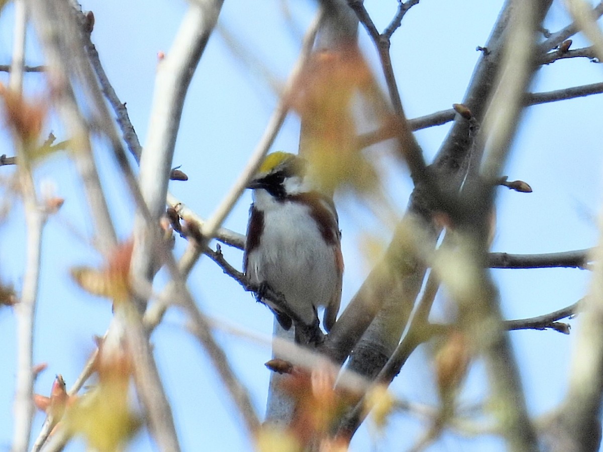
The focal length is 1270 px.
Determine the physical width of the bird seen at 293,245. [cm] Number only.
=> 4.9
